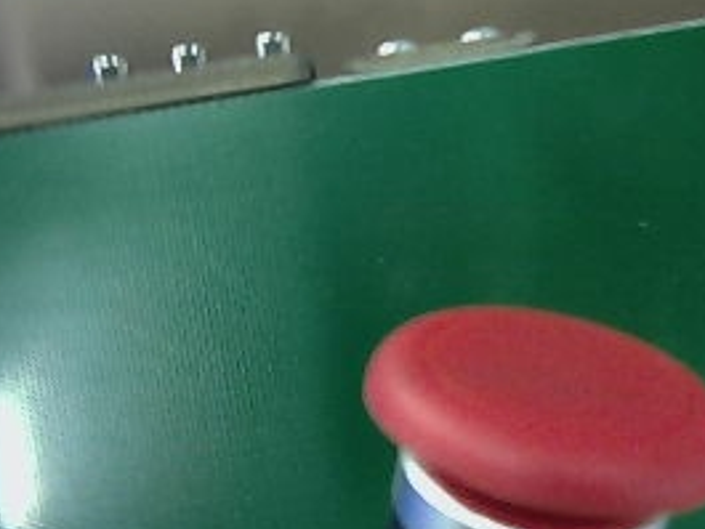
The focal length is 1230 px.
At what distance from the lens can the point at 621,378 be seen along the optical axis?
0.142 metres

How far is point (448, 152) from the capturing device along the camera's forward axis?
0.207 metres

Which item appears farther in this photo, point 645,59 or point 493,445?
point 645,59

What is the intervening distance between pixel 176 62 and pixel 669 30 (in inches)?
4.59

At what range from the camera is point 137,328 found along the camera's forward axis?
0.691 feet

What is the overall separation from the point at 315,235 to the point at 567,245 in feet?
0.140

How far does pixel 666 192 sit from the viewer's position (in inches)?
8.15

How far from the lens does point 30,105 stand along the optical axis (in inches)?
8.22

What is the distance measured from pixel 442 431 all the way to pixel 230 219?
3.40 inches

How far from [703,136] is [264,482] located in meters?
0.095

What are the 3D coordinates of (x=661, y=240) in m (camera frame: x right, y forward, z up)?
(0.052, 0.207, 0.004)

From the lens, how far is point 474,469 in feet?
0.423

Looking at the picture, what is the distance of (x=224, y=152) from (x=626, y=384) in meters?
0.091

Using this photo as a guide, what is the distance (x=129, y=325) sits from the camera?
211 mm

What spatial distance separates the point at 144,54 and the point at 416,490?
0.169 metres

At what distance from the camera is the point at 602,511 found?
0.127 meters

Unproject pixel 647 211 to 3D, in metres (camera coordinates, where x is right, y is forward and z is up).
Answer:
(0.050, 0.207, 0.009)

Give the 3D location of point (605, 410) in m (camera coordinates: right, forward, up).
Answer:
(0.028, 0.135, -0.016)

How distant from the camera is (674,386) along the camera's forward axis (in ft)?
0.466
